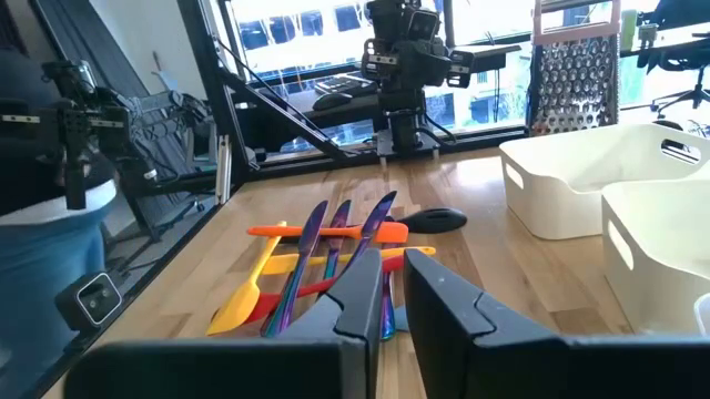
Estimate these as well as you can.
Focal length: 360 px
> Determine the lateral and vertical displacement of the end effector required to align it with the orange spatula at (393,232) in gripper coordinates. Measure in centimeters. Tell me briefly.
Move 2.4 centimeters right and 12.0 centimeters down.
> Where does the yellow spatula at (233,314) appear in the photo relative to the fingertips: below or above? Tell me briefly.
In the photo, the yellow spatula at (233,314) is below the fingertips.
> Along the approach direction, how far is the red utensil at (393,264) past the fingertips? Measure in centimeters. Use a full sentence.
The forward distance from the fingertips along the gripper's pointing direction to the red utensil at (393,264) is 21.3 centimeters.
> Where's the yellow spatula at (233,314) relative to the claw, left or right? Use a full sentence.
From the hand's current position, the yellow spatula at (233,314) is to the left.
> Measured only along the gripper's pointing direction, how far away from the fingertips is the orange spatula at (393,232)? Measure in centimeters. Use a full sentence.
Along where the gripper points, the separation between its tips and the orange spatula at (393,232) is 26.8 centimeters.
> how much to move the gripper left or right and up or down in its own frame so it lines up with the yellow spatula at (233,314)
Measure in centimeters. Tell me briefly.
It's 12.2 centimeters left and 14.8 centimeters down.
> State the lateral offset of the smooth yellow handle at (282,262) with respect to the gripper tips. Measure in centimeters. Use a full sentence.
The left/right gap between the gripper fingers and the smooth yellow handle at (282,262) measures 9.8 centimeters left.
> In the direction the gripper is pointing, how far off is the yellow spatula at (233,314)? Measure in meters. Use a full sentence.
The yellow spatula at (233,314) lies ahead of the gripper tips, along the gripper axis, by 0.160 meters.
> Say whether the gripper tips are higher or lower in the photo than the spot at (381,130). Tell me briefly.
In the photo, the gripper tips appear lower than the spot at (381,130).
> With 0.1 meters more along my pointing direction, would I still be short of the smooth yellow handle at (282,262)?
Yes
